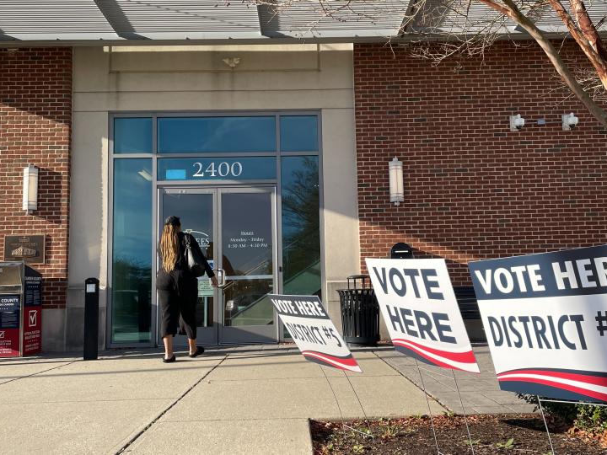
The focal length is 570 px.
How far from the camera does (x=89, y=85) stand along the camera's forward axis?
9.68 m

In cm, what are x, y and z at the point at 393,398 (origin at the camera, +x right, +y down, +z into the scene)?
(77, 147, 490)

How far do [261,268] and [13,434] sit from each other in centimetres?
568

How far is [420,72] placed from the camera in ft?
31.7

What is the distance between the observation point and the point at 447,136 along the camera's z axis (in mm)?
9548

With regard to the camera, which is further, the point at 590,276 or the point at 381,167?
the point at 381,167

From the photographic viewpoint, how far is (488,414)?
426cm

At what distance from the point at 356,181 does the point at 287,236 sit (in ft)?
4.81

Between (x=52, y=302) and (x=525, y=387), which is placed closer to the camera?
(x=525, y=387)

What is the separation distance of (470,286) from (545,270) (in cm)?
657

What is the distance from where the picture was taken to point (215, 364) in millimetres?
7167

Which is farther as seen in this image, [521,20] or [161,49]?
[161,49]

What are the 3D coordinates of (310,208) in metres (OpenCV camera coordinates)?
(0.12, -0.32, 9.62)

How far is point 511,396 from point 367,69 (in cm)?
629

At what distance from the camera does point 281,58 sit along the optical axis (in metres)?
9.81

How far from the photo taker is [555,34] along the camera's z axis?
928 centimetres

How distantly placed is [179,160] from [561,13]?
684cm

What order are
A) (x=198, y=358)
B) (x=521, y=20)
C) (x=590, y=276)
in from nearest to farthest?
(x=590, y=276) → (x=521, y=20) → (x=198, y=358)

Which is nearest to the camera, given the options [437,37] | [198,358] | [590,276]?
[590,276]

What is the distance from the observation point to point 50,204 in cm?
931

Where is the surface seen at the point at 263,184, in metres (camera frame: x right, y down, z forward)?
(-0.67, -0.71, 9.63)

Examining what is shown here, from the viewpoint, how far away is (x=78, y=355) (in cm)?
860

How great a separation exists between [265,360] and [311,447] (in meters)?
4.10
